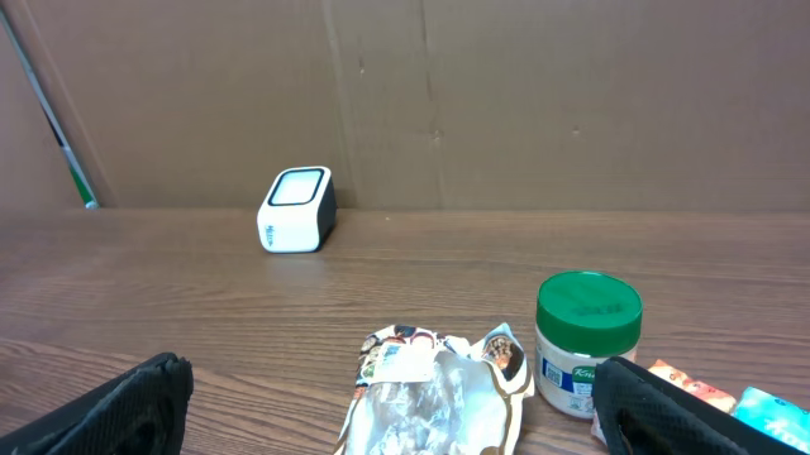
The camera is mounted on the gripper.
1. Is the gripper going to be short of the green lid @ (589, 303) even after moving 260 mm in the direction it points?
No.
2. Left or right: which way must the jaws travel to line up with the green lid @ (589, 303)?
right
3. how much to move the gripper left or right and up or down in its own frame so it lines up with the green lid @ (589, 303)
Right 123 mm / down 88 mm.
